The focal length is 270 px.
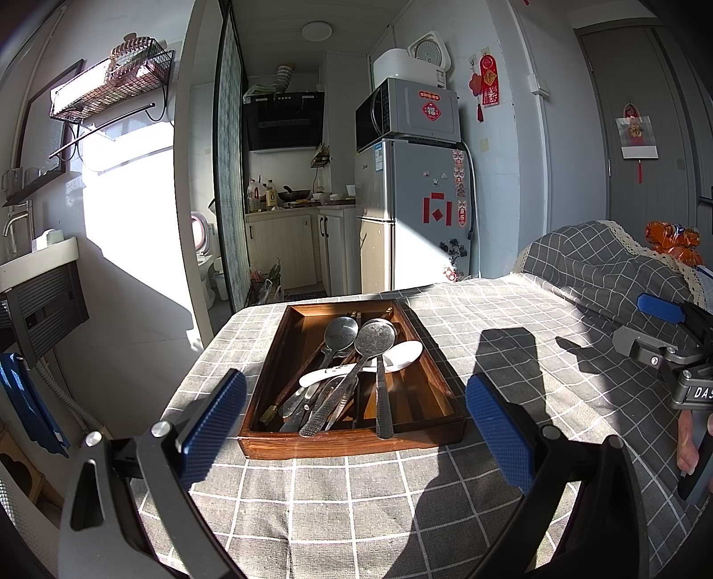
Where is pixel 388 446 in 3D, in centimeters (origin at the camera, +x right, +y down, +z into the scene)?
(2.7, 11.7, 18.6)

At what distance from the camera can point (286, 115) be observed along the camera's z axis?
83.20 inches

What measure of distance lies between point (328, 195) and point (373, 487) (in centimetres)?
220.5

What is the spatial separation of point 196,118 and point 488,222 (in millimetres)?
2733

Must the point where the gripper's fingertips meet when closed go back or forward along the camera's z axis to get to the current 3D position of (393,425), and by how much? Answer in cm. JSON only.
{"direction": "forward", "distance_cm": 5.9}

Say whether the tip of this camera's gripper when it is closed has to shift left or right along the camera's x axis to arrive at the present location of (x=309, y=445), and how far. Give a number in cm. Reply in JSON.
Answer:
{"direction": "left", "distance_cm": 3.3}

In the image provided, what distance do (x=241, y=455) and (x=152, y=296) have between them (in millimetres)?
639

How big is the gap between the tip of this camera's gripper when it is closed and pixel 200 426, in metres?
0.078

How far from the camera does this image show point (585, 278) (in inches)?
15.62

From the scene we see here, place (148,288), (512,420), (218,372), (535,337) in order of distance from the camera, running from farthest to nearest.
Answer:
(148,288), (535,337), (218,372), (512,420)

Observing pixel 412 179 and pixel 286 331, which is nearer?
pixel 286 331

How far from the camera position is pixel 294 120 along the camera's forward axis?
7.118ft

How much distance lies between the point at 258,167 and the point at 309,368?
8.426 feet

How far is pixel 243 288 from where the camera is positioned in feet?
5.884

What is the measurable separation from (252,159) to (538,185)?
2403 millimetres

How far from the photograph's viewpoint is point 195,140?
6.728 feet

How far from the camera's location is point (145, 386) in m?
0.668

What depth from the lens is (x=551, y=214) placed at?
87.2 cm

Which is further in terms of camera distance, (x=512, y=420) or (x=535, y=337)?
(x=535, y=337)

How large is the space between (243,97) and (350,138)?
1.060 metres

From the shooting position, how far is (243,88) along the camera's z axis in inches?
73.90

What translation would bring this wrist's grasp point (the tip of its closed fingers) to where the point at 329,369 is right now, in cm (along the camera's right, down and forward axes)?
(-2.4, 3.9, 12.9)

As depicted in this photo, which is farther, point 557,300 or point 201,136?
point 201,136

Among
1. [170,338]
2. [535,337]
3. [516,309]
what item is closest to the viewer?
[535,337]

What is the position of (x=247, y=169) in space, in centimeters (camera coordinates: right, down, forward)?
(-102.1, -120.0, 229.9)

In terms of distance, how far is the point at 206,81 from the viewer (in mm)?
1816

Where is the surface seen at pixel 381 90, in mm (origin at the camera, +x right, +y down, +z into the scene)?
(106, -799, 848)
